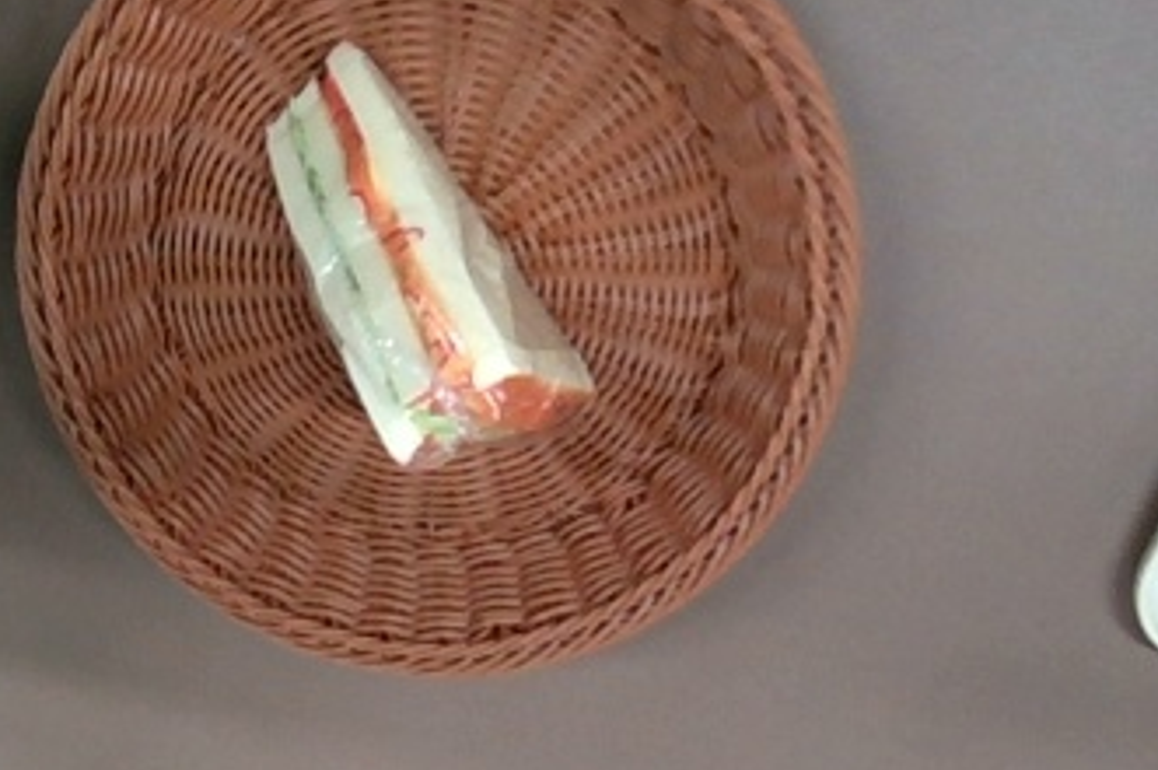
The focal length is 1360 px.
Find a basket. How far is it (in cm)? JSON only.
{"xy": [138, 442], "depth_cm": 52.0}
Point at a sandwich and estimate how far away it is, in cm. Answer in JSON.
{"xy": [421, 260], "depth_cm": 42.0}
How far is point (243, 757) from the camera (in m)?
0.622
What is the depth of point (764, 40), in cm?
42.7
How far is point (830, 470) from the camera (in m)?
0.537
